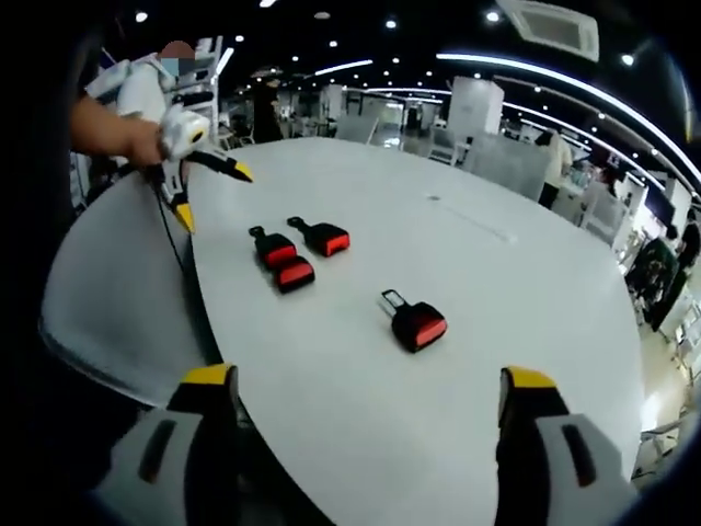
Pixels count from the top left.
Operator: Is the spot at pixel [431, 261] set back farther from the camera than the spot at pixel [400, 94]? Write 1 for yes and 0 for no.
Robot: 0
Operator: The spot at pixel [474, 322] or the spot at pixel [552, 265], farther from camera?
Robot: the spot at pixel [552, 265]
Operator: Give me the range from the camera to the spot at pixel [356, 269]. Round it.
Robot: 34 cm
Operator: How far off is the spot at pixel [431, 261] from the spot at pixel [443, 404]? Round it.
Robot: 24 cm
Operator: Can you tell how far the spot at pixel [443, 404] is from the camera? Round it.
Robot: 18 cm
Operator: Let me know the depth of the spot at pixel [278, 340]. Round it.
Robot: 23 cm
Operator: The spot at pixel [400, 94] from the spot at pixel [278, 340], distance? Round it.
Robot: 699 cm
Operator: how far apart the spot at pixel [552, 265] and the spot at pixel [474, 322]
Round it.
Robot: 33 cm
